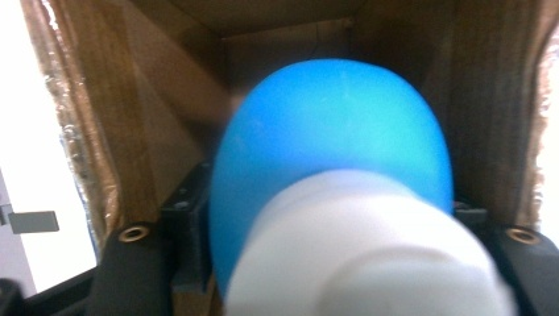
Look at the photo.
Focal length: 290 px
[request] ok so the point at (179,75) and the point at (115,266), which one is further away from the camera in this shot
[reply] point at (179,75)
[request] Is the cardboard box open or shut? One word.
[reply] Open
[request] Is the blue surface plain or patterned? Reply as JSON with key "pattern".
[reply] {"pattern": "plain"}
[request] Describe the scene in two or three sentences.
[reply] A smooth, rounded blue object with a blurry white part in front of it fills the middle of the view. Behind it is the inside of a brown cardboard box, with black gripper parts on both sides. Bright white areas show beyond the box's edges.
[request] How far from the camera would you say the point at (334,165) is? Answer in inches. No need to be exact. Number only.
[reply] 3
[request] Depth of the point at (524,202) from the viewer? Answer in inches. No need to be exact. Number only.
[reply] 3
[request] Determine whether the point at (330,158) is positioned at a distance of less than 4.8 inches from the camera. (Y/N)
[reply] Y.
